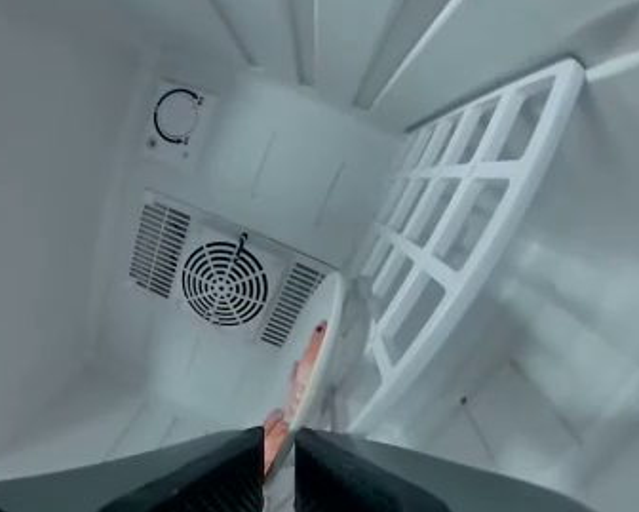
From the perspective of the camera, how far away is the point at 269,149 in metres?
0.22

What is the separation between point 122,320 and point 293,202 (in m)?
0.22

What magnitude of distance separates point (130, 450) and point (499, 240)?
1.075 ft

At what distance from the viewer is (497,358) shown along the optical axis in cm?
23.6

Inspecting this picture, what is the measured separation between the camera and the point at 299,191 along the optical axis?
0.762 ft

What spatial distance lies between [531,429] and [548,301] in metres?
0.10

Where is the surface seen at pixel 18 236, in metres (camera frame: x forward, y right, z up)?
(0.136, -0.204, 0.020)

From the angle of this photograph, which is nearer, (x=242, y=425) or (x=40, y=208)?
(x=40, y=208)

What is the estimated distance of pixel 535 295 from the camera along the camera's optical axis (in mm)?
226

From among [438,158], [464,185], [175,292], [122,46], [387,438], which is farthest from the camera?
[387,438]

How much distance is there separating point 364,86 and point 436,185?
3.19 inches

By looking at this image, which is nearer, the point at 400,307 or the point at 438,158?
the point at 400,307

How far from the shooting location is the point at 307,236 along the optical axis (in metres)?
0.24

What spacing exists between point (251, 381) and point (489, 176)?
0.917 feet

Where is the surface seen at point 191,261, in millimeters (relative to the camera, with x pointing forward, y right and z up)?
(239, -113, -3)

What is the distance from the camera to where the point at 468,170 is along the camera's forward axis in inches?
3.75

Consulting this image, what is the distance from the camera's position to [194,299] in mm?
248

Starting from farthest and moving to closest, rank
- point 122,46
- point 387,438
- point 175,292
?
point 387,438
point 175,292
point 122,46

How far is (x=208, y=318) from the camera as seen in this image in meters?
0.25

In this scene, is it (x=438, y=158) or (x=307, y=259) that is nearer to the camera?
(x=438, y=158)

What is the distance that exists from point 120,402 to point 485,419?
1.209 feet

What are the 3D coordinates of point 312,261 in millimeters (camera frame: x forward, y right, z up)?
(247, -6, -5)

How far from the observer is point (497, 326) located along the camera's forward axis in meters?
0.25
